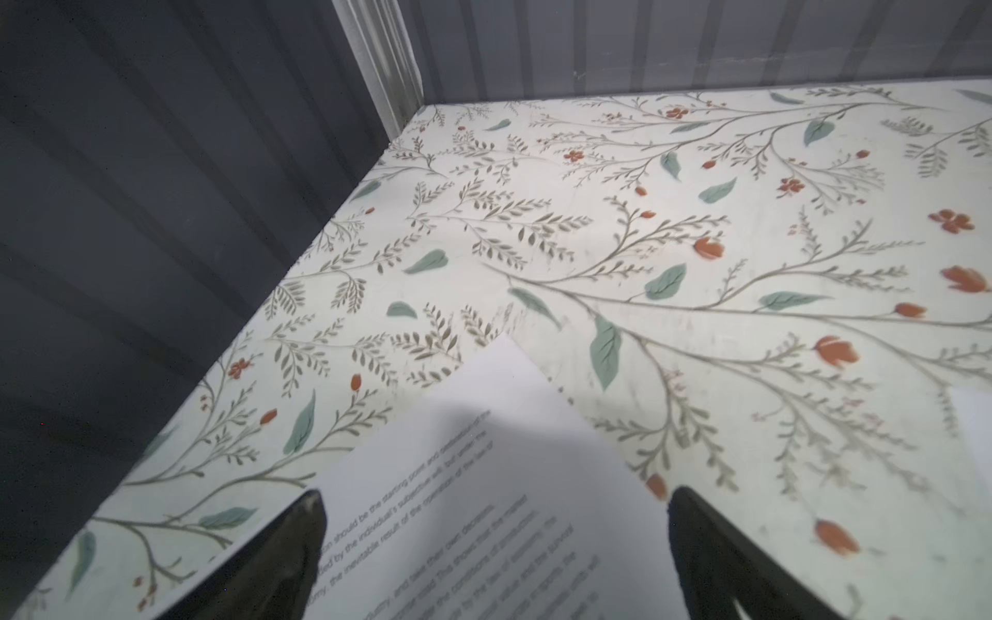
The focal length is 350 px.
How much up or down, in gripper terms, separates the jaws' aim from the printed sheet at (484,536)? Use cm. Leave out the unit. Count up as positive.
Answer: -5.2
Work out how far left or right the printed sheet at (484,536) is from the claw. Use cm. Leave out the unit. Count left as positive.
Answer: 0.4
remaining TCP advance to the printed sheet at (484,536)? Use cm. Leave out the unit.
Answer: 2.6
